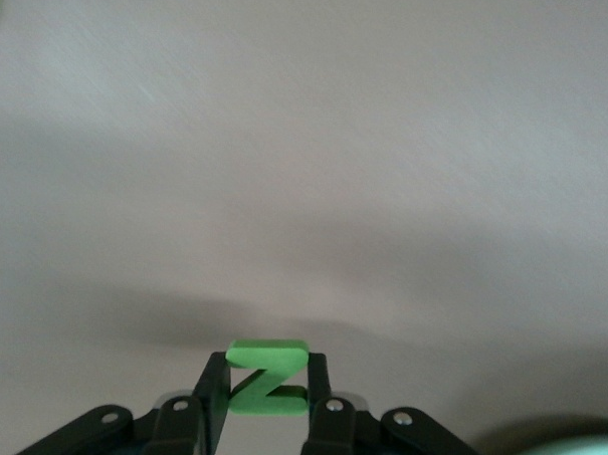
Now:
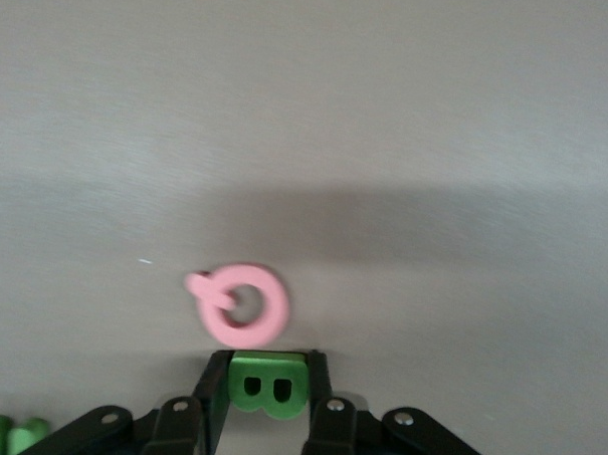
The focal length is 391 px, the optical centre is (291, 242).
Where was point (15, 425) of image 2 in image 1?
out of view
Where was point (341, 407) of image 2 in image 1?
on the gripper
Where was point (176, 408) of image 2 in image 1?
on the gripper
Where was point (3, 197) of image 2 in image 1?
out of view
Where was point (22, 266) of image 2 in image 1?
out of view
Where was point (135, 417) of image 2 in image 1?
on the gripper
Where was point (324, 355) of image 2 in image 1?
on the gripper
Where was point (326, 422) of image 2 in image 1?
on the gripper
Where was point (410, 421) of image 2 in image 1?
on the gripper
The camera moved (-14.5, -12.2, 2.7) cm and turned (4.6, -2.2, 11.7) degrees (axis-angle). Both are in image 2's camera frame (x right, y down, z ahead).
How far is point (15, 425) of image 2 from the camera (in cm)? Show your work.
Same point in image 1: out of view, so can't triangulate
Depth: about 16.1 cm
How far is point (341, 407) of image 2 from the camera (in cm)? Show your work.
Same point in image 1: it moves with the camera, so can't triangulate
Depth: about 11.7 cm
